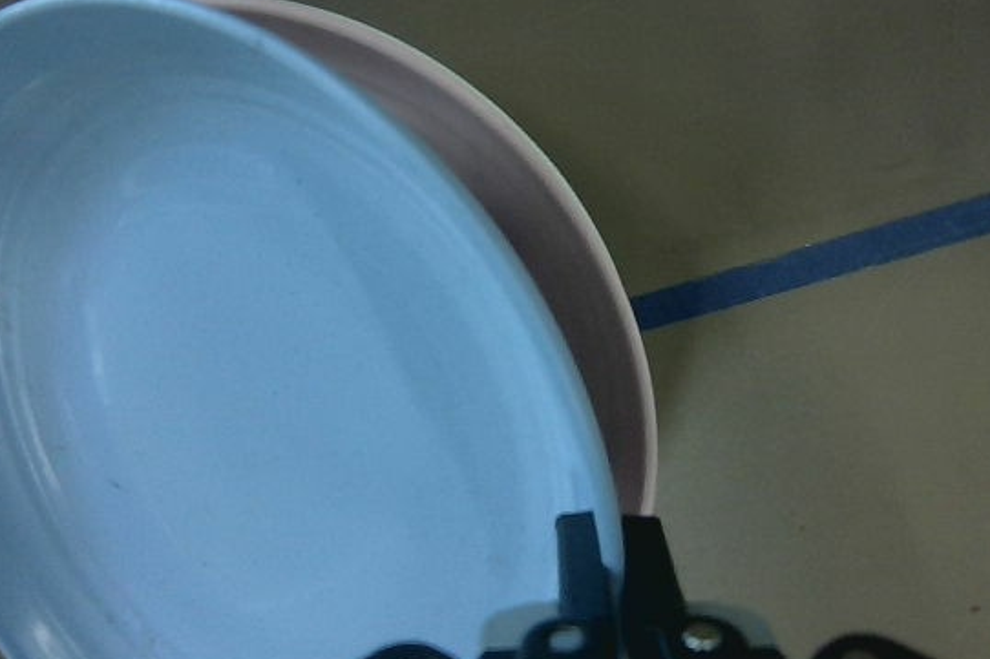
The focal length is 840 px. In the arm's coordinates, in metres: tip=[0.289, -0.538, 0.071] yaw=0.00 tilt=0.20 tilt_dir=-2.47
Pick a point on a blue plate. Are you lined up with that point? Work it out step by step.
Blue plate: pixel (280, 437)
Spot straight below the gripper: (631, 431)
Error right in the image ≈ -0.089 m
Error up in the image ≈ 0.003 m
Image right, in the arm's axes = (cos(yaw), sin(yaw)) = (cos(0.00), sin(0.00)) = (1.000, 0.000)
Image up, in the arm's axes = (-sin(yaw), cos(yaw)) = (0.000, 1.000)
Move = error right * image right + error up * image up = -0.089 * (1.000, 0.000) + 0.003 * (0.000, 1.000) = (-0.089, 0.003) m
Goal = tip + move = (0.289, -0.538) + (-0.089, 0.003) = (0.200, -0.535) m
Distance to move = sqrt((-0.089)^2 + 0.003^2) = 0.089 m
Lined up (within 0.02 m)? 0.089 >= 0.02, so no
